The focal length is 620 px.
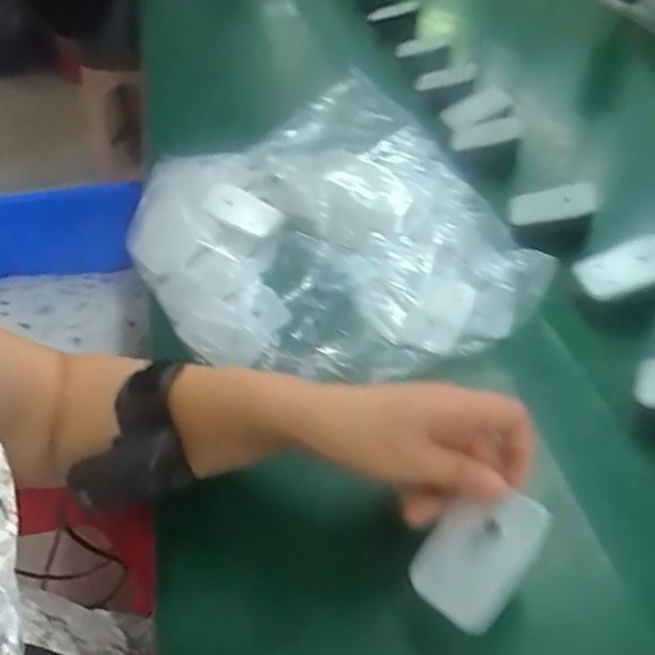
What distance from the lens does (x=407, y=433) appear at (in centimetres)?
30.1

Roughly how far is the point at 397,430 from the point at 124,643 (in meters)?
0.263

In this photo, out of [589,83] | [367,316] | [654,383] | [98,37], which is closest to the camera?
[654,383]

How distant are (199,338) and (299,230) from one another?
5.28 inches

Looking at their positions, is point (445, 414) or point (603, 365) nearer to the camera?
point (445, 414)

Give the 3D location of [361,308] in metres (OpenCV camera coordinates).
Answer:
(0.026, -0.015, 0.467)

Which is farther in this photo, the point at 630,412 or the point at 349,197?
the point at 349,197

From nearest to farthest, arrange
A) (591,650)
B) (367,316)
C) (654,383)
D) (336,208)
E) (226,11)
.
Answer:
1. (591,650)
2. (654,383)
3. (367,316)
4. (336,208)
5. (226,11)

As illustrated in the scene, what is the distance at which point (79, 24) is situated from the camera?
4.512ft

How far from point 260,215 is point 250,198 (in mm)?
23

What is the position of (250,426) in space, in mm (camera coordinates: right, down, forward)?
(-40, 52, 323)

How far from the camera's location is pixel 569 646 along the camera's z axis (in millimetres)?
302

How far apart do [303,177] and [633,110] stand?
529 millimetres

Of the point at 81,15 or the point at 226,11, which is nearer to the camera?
the point at 226,11

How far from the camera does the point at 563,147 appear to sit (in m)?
1.102

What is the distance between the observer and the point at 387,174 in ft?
1.785

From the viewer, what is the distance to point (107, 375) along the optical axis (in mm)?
371

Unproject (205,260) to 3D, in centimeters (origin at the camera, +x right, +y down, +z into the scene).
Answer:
(-9.1, -5.0, 45.8)

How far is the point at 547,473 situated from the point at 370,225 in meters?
0.246

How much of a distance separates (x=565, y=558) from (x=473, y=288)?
7.63 inches

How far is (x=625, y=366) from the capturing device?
15.94 inches

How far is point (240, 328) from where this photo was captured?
0.447 metres

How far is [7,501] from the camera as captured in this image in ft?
0.859
